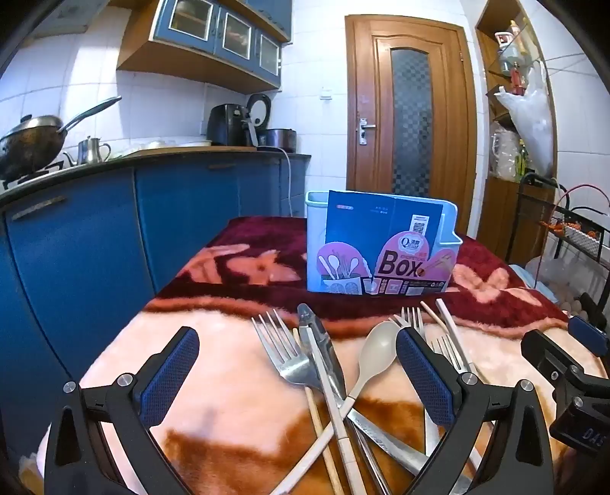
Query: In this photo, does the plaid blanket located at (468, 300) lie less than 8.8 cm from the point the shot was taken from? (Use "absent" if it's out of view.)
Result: absent
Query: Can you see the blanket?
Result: Yes.
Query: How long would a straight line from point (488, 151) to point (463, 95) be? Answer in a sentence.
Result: Point (488, 151) and point (463, 95) sit about 41 cm from each other.
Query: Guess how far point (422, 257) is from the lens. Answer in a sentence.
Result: The picture puts point (422, 257) at a depth of 23 cm.
